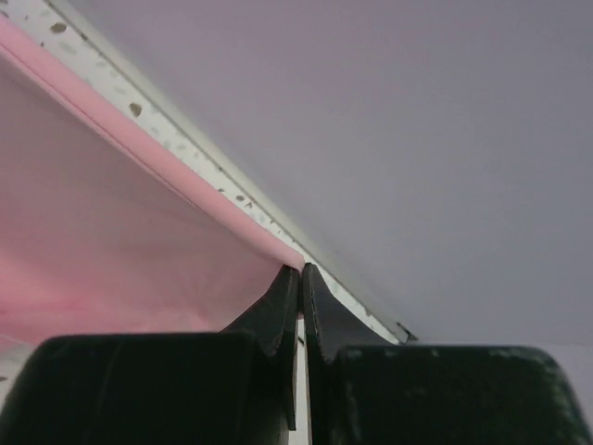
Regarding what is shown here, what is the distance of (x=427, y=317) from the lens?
65.1 cm

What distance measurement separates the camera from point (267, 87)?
434 mm

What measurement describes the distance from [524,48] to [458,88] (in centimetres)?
5.9

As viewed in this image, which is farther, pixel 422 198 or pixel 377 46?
pixel 422 198

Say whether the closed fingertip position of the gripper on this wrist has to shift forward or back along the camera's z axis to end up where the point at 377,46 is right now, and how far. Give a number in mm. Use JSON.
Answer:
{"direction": "forward", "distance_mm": 187}

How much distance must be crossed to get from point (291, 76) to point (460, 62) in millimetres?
179

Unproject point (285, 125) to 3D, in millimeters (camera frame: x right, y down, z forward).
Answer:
(-23, -131, 466)

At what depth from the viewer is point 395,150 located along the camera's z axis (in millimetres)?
415

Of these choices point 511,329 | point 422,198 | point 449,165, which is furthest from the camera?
point 511,329

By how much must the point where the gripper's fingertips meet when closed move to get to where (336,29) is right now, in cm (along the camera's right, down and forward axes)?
(3.2, -20.6, 19.3)

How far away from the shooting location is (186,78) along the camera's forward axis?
1.592 feet

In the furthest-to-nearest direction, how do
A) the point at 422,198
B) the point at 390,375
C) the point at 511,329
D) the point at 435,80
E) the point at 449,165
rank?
the point at 511,329, the point at 422,198, the point at 449,165, the point at 435,80, the point at 390,375

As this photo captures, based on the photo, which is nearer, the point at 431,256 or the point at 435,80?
the point at 435,80

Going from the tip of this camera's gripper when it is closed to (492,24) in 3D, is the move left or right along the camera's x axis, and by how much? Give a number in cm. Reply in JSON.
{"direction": "right", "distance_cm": 14.8}

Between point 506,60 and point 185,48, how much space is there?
35.8cm

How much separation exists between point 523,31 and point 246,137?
1.145ft

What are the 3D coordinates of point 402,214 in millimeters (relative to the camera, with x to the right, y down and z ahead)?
(132, -18, 486)

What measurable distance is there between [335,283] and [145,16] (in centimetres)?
47.8

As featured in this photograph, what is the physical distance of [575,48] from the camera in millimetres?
267

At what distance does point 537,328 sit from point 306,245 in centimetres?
37.0

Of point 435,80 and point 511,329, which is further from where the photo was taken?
point 511,329

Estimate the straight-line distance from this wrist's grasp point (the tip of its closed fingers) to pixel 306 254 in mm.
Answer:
464

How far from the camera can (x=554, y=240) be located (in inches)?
15.76

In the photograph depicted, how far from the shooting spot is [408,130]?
387 millimetres

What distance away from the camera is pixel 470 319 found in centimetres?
59.1

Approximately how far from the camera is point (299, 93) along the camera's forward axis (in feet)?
1.370

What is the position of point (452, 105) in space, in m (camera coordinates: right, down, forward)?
(0.141, -0.117, 0.343)
